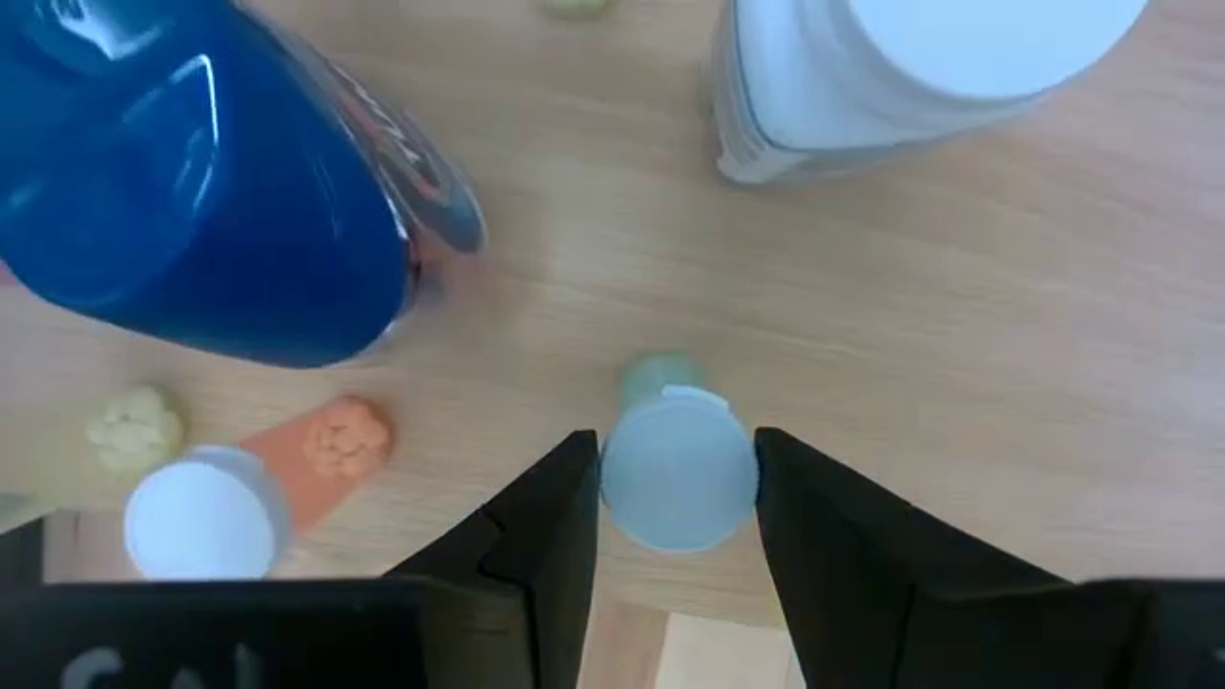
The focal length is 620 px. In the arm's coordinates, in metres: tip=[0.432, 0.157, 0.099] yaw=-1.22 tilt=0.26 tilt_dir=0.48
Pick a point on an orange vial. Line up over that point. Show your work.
Orange vial: at (240, 502)
Going straight down, the gripper lands at: (675, 458)
Offset right in the image ~ -0.075 m
Offset up in the image ~ -0.006 m
Image right, in the arm's axes = (cos(yaw), sin(yaw)) = (cos(-1.22), sin(-1.22)) = (0.344, -0.939)
Image up, in the arm's axes = (-sin(yaw), cos(yaw)) = (0.939, 0.344)
Move = offset right * image right + offset up * image up = -0.075 * (0.344, -0.939) + (-0.006) * (0.939, 0.344) = (-0.031, 0.068) m
Target = tip + move = (0.432, 0.157) + (-0.031, 0.068) = (0.401, 0.225) m
Distance to move = sqrt((-0.031)**2 + 0.068**2) = 0.075 m
Lined up to begin with (within 0.02 m)? 0.075 >= 0.02, so no
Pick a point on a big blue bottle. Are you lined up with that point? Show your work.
Big blue bottle: at (201, 192)
Going straight down, the gripper lands at: (675, 458)
Offset right in the image ~ -0.054 m
Offset up in the image ~ 0.040 m
Image right, in the arm's axes = (cos(yaw), sin(yaw)) = (cos(-1.22), sin(-1.22)) = (0.344, -0.939)
Image up, in the arm's axes = (-sin(yaw), cos(yaw)) = (0.939, 0.344)
Move = offset right * image right + offset up * image up = -0.054 * (0.344, -0.939) + 0.040 * (0.939, 0.344) = (0.019, 0.064) m
Target = tip + move = (0.432, 0.157) + (0.019, 0.064) = (0.451, 0.221) m
Distance to move = sqrt(0.019**2 + 0.064**2) = 0.067 m
Lined up (within 0.02 m)? 0.067 >= 0.02, so no
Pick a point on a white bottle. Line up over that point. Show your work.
White bottle: at (900, 77)
Going straight down, the gripper lands at: (675, 458)
Offset right in the image ~ 0.025 m
Offset up in the image ~ 0.055 m
Image right, in the arm's axes = (cos(yaw), sin(yaw)) = (cos(-1.22), sin(-1.22)) = (0.344, -0.939)
Image up, in the arm's axes = (-sin(yaw), cos(yaw)) = (0.939, 0.344)
Move = offset right * image right + offset up * image up = 0.025 * (0.344, -0.939) + 0.055 * (0.939, 0.344) = (0.060, -0.005) m
Target = tip + move = (0.432, 0.157) + (0.060, -0.005) = (0.492, 0.152) m
Distance to move = sqrt(0.060**2 + (-0.005)**2) = 0.060 m
Lined up to begin with (within 0.02 m)? 0.060 >= 0.02, so no
